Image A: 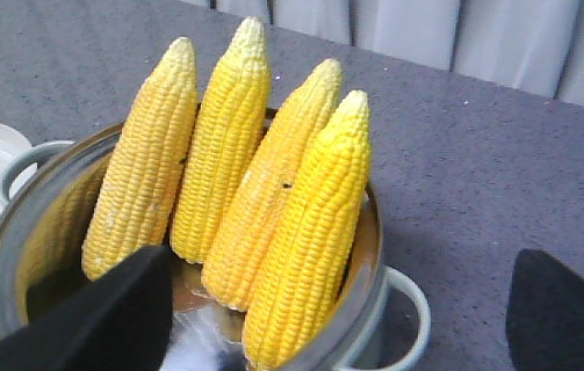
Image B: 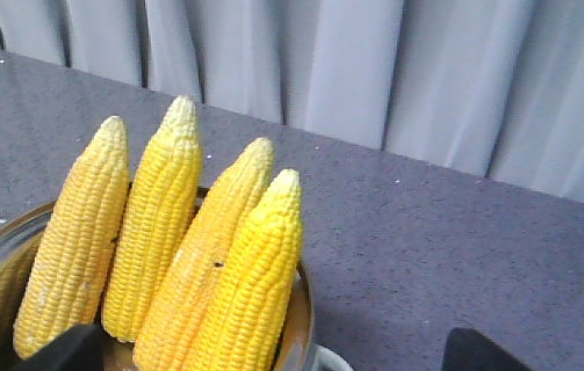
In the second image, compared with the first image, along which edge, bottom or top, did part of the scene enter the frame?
top

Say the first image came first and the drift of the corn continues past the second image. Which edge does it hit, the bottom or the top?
the bottom

